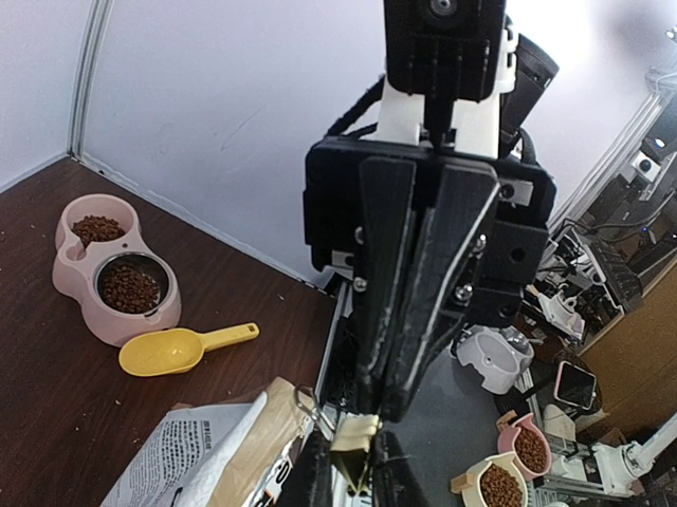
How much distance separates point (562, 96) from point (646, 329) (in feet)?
7.45

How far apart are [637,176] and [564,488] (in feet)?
2.15

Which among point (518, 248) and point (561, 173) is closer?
point (518, 248)

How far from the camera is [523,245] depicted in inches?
5.03

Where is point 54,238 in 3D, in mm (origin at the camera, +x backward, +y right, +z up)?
(-467, -503, 46)

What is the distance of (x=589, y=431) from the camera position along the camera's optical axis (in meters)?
1.90

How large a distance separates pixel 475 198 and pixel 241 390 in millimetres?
463

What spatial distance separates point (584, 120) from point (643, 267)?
271.6cm

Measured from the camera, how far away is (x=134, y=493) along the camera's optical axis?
0.655 ft

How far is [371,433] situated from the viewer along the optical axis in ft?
0.28

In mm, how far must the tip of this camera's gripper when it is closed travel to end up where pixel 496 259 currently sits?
88

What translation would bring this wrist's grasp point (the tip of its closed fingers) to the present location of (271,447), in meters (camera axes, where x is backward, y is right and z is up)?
(-0.082, -0.043, -0.047)

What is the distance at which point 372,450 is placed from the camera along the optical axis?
3.17 inches

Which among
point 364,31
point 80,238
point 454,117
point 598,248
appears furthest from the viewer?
point 598,248

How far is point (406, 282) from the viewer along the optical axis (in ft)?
0.30

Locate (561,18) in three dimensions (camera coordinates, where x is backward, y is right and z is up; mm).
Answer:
(-421, 356, 411)

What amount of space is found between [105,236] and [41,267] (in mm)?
123

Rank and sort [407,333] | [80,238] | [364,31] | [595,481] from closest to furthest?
[407,333] → [80,238] → [364,31] → [595,481]

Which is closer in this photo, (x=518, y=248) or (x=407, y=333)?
(x=407, y=333)

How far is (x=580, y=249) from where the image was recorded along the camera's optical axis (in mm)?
612

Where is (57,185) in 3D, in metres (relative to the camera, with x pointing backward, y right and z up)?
(-0.543, -0.586, 0.161)

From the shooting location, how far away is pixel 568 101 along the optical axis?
0.50 meters

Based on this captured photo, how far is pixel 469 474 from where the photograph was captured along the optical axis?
47.8cm

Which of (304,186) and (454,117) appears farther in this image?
(304,186)

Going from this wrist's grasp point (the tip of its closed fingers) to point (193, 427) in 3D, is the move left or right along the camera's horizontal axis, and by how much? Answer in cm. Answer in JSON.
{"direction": "left", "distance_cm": 10.5}

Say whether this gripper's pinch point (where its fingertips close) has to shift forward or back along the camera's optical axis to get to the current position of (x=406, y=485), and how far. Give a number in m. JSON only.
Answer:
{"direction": "back", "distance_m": 0.028}

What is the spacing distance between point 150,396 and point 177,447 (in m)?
0.24
